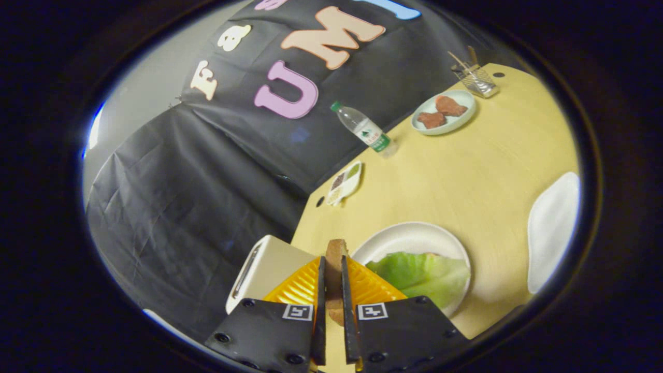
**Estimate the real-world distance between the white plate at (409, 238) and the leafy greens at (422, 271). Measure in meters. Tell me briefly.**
Going straight from the white plate at (409, 238) to the leafy greens at (422, 271) covers 0.071 meters.

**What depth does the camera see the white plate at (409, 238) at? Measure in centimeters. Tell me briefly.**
The estimated depth of the white plate at (409, 238) from the camera is 23.2 centimeters.

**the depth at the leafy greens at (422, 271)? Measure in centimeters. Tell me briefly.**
The range from the camera to the leafy greens at (422, 271) is 16.9 centimeters.

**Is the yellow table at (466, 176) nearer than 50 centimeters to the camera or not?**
Yes.

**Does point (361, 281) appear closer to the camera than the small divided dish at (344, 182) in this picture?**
Yes.

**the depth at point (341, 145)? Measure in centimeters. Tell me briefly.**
Point (341, 145) has a depth from the camera of 84.5 centimeters.

